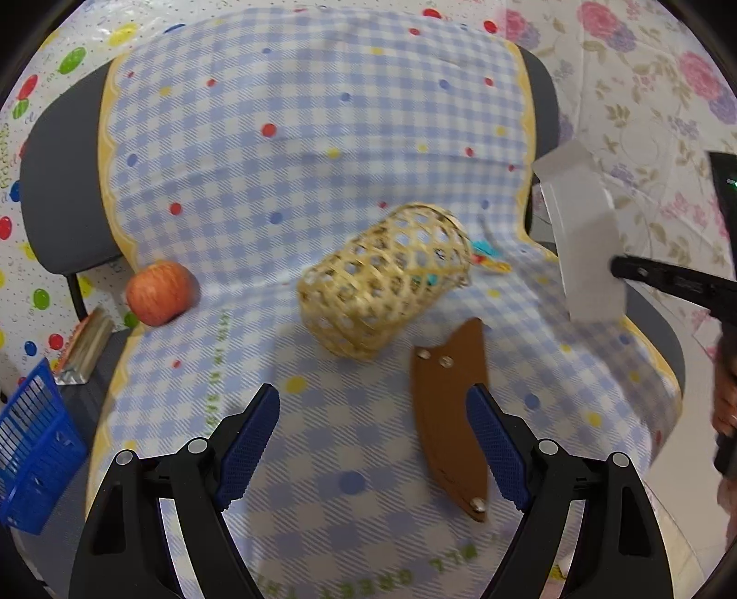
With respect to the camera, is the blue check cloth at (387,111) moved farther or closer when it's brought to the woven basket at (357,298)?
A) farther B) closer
B
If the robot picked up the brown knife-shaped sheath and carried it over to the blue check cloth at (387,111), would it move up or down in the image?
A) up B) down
A
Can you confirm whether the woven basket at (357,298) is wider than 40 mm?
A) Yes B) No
A
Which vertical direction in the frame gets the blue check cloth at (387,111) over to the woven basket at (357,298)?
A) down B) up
A
